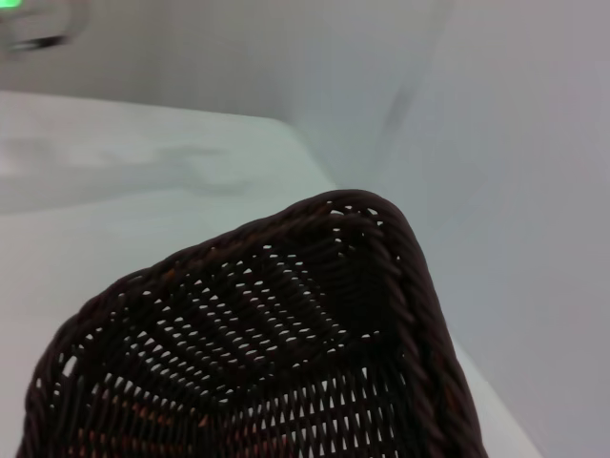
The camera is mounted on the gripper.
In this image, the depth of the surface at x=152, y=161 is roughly 23.7 inches.
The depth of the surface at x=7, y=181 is 20.2 inches.
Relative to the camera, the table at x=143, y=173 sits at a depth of 22.9 inches.
